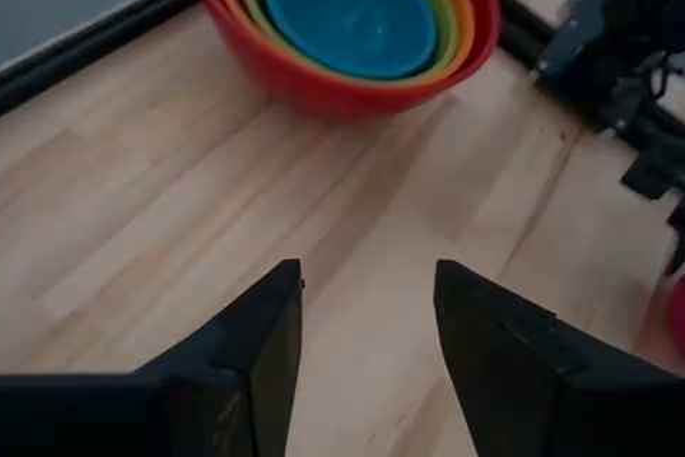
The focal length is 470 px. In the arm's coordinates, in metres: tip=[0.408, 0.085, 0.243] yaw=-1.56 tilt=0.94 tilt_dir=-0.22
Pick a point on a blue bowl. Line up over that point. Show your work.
Blue bowl: at (347, 6)
Spot straight below the gripper: (244, 417)
Offset right in the picture ≈ 0.051 m
Offset up in the picture ≈ 0.342 m
Picture right, in the arm's axes = (cos(yaw), sin(yaw)) = (cos(-1.56), sin(-1.56)) = (0.011, -1.000)
Picture up, in the arm's axes = (-sin(yaw), cos(yaw)) = (1.000, 0.011)
Move = offset right * picture right + offset up * picture up = 0.051 * (0.011, -1.000) + 0.342 * (1.000, 0.011) = (0.343, -0.047) m
Target = tip + move = (0.408, 0.085) + (0.343, -0.047) = (0.751, 0.038) m
Distance to move = sqrt(0.343^2 + (-0.047)^2) = 0.346 m
Lined up before moving (within 0.02 m)? 0.346 >= 0.02, so no
